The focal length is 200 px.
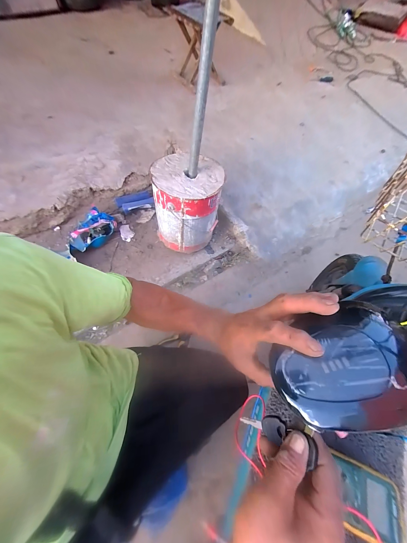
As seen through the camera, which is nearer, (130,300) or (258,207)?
(130,300)

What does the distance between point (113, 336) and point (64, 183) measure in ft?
2.536

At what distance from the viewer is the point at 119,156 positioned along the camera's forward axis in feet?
3.888

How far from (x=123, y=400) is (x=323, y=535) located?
1.317 ft

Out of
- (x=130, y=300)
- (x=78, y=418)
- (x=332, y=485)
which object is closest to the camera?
(x=332, y=485)

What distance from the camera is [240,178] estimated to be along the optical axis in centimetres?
114.1

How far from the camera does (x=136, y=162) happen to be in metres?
1.197

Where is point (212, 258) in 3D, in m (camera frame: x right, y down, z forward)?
(0.045, -0.067, 1.030)

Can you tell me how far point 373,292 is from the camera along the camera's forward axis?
0.318m

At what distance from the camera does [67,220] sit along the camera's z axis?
1.067 metres

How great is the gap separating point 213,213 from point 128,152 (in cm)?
72.6

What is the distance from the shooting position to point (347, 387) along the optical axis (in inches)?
7.52

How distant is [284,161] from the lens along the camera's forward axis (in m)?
1.188

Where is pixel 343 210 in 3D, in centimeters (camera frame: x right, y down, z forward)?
(82.2, -35.7, 119.1)

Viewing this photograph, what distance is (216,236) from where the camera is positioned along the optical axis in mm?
1094

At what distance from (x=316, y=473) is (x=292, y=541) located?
0.053 m

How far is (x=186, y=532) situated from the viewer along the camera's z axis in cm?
55.7

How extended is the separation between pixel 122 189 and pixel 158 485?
1.211 metres

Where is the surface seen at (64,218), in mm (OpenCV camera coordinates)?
(-718, -273, 1052)

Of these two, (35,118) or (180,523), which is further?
(35,118)

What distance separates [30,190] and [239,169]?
1.051 m

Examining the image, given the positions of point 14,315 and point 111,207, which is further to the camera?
point 111,207

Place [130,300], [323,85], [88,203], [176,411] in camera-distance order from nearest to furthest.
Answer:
[130,300] < [176,411] < [88,203] < [323,85]
